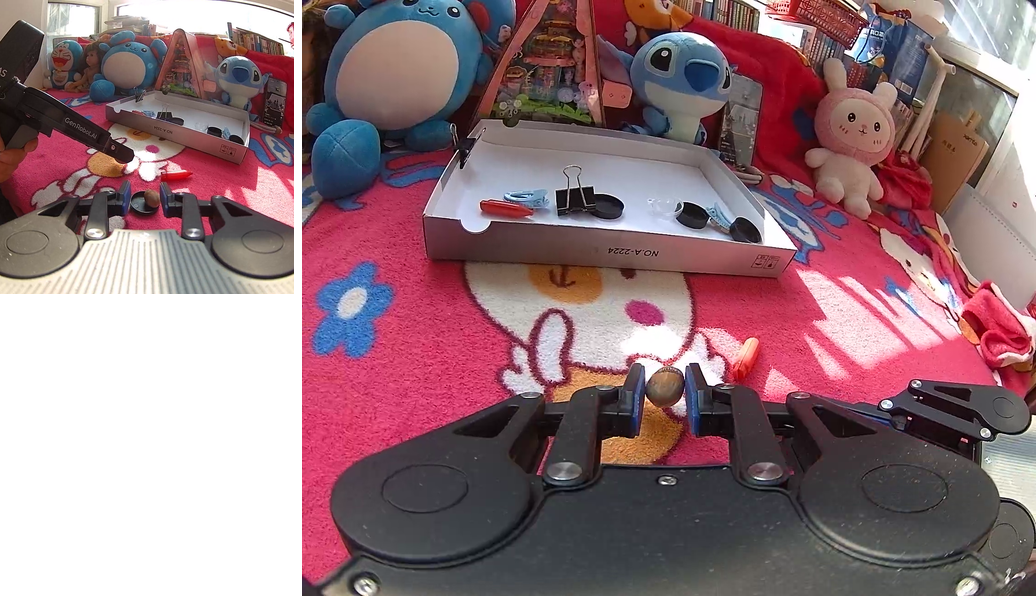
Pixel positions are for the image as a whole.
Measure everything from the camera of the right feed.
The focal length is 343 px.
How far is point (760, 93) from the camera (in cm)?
52.1
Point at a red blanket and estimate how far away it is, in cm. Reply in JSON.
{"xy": [417, 348], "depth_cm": 15.0}
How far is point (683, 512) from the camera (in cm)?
4.9
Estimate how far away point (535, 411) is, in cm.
8.6
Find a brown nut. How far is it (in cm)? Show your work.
Location: (666, 386)
Edge pixels: (651, 402), (681, 372)
Apparent span = √((681 − 651)² + (402 − 372)²) = 42 px
True span ≈ 1.8 cm
Distance from the camera = focal length × true span ÷ apparent span = 343 × 1.8 ÷ 42 = 14.7 cm
